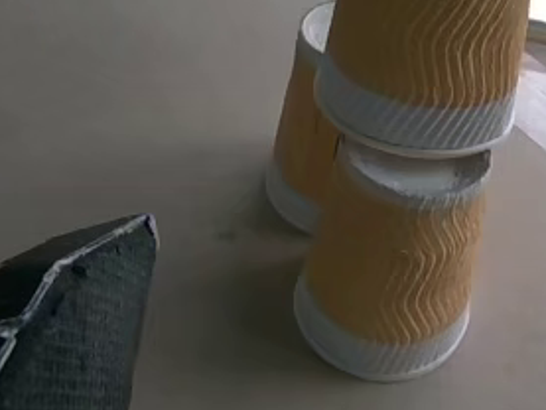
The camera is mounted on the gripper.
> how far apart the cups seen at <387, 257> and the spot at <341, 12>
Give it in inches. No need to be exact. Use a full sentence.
Measured point to point, the cups seen at <387, 257> and the spot at <341, 12> are 3 inches apart.
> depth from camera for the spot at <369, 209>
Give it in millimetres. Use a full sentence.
Relative to the camera, the spot at <369, 209> sits at a depth of 262 millimetres.
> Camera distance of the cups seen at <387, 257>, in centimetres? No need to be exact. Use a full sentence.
Along the camera's viewing axis, the cups seen at <387, 257> is 27 centimetres out.
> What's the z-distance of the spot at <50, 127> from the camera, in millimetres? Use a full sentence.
The spot at <50, 127> sits 388 millimetres from the camera.
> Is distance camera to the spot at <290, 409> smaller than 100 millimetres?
no
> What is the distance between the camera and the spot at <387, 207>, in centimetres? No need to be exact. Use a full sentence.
Along the camera's viewing axis, the spot at <387, 207> is 26 centimetres out.
